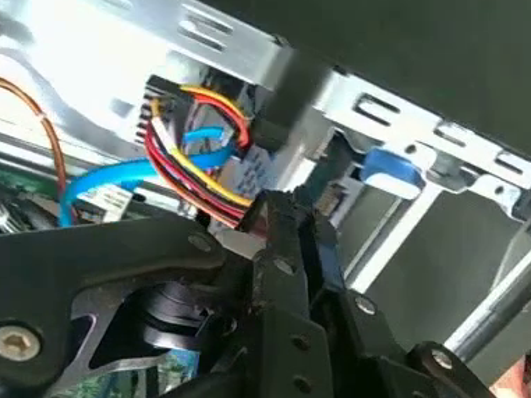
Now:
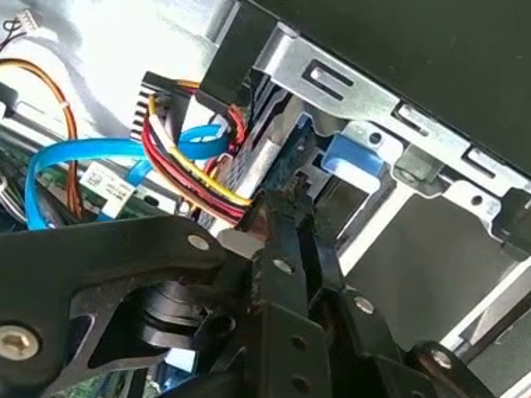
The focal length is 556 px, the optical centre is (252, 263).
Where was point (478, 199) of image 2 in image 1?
[501, 189]
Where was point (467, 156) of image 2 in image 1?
[498, 158]
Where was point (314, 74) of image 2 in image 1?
[363, 105]
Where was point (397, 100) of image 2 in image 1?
[440, 121]
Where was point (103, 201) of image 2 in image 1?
[102, 210]
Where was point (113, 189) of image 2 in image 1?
[111, 199]
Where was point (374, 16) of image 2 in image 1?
[423, 51]
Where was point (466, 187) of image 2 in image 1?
[490, 180]
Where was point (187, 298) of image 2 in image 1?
moved
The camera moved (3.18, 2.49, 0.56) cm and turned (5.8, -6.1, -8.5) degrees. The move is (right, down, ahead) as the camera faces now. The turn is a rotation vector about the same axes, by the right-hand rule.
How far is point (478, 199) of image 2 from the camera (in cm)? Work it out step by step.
In image 1: (501, 189)
Lens distortion: small
Corrected for the turn = (501, 189) rotated by (-5.8, 6.1, 8.5) degrees = (579, 287)
Disparity in x = 579 - 478 = 101 px
Pixels from centre = 579 - 252 = 327 px
Depth = (focal length * move right - pixels from centre * move ahead) / disparity = (556 * 3.18 - 327 * 0.56) / 101 = (1768.08 - 183.12) / 101 = 1584.96 / 101 = 15.7 cm
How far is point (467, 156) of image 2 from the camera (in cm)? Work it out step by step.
In image 1: (498, 158)
Lens distortion: small
Corrected for the turn = (498, 158) rotated by (-5.8, 6.1, 8.5) degrees = (579, 254)
Disparity in x = 579 - 467 = 112 px
Pixels from centre = 579 - 252 = 327 px
Depth = (focal length * move right - pixels from centre * move ahead) / disparity = (556 * 3.18 - 327 * 0.56) / 112 = (1768.08 - 183.12) / 112 = 1584.96 / 112 = 14.2 cm
